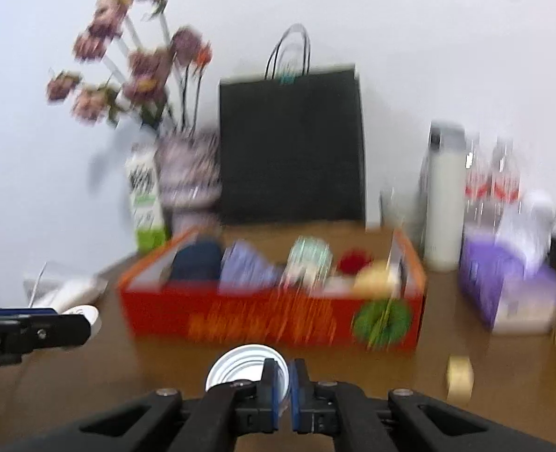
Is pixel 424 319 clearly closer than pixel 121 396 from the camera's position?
No

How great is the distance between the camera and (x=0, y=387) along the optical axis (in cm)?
26.9

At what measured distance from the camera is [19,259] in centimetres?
106.3

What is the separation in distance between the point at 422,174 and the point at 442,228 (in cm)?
14.4

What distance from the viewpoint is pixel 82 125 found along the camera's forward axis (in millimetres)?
821

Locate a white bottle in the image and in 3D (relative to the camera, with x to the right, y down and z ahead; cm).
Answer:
[443,200], at (25.5, -4.7, 49.9)

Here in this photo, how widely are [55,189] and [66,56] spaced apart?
0.404 m

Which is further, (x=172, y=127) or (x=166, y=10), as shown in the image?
(x=166, y=10)

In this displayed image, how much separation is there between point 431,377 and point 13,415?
410 millimetres

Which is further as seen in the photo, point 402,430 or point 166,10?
point 166,10

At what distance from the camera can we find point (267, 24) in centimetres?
62.7

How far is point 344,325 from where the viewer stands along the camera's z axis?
1.028 feet

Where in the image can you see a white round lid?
(235, 365)

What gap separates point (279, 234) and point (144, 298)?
0.246 m

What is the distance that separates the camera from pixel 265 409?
0.085 m

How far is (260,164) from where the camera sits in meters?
0.600

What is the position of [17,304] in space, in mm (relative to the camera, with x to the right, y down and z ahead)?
(-1114, 281, 1153)

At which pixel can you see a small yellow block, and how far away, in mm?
(459,376), 249 mm

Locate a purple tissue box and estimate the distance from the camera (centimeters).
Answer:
(502, 284), 31.7 centimeters

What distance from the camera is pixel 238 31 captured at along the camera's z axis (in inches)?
25.45

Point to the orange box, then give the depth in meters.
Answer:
(263, 320), 0.329 meters

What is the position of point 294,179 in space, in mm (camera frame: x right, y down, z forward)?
(28, -79, 585)
